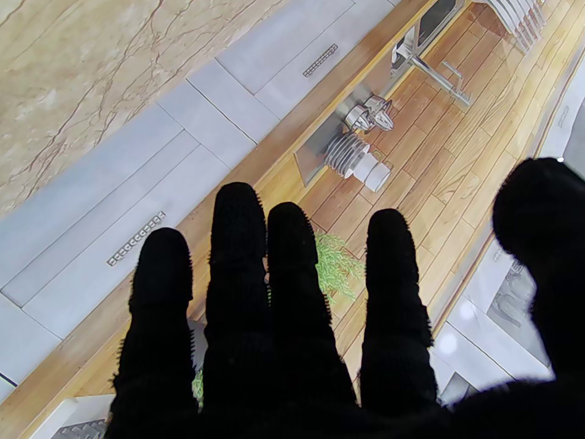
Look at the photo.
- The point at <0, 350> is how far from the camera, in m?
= 0.316
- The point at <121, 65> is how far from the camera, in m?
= 0.279
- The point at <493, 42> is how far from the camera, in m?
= 0.570
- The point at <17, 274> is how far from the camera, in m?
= 0.331
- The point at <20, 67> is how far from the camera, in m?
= 0.200
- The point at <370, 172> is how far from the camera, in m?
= 0.459
